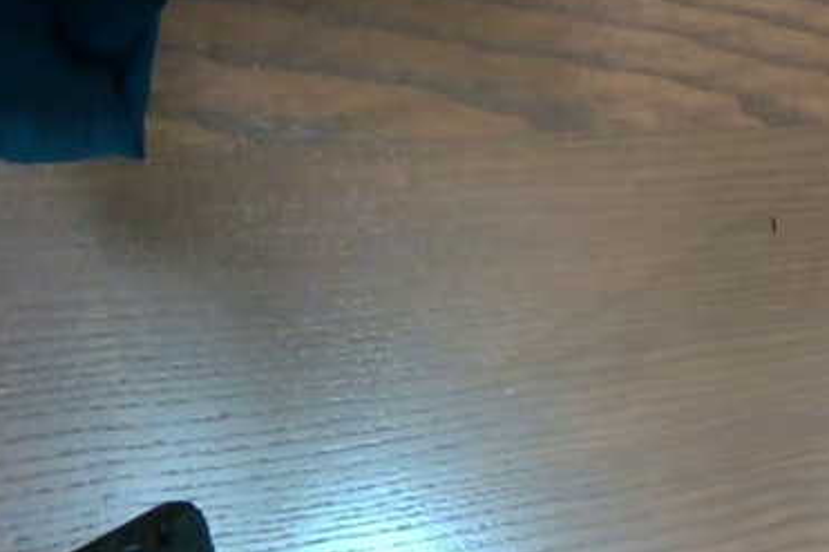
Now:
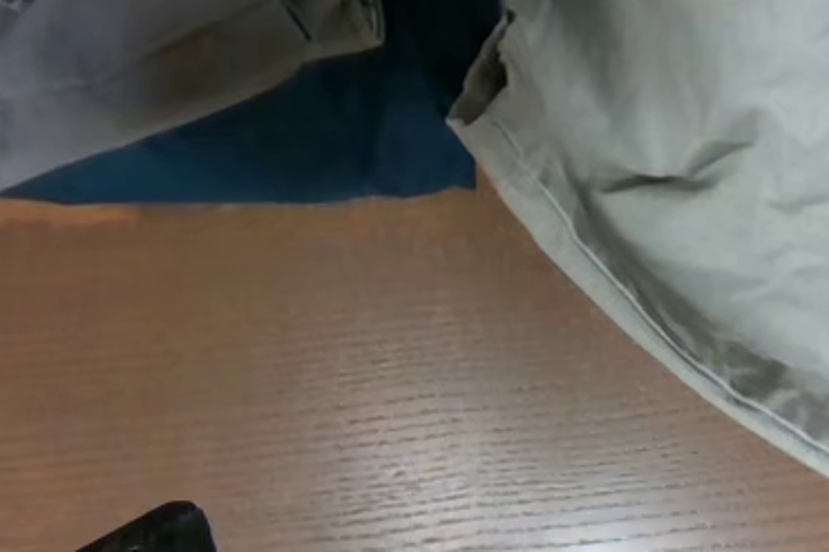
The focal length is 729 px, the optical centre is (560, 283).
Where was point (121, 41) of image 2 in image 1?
out of view
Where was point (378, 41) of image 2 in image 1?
out of view
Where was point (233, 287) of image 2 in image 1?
out of view
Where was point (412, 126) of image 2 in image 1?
[13, 58]
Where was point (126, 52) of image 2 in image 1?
out of view
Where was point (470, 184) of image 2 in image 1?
[134, 151]
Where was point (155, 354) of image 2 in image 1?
out of view
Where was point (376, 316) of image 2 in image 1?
out of view
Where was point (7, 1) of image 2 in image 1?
out of view
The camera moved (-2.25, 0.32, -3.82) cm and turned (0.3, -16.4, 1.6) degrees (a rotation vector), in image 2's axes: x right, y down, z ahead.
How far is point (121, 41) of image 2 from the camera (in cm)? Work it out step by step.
Same point in image 1: out of view, so can't triangulate
Estimated depth: about 14.6 cm
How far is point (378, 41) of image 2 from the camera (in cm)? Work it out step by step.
Same point in image 1: out of view, so can't triangulate
Estimated depth: about 18.7 cm
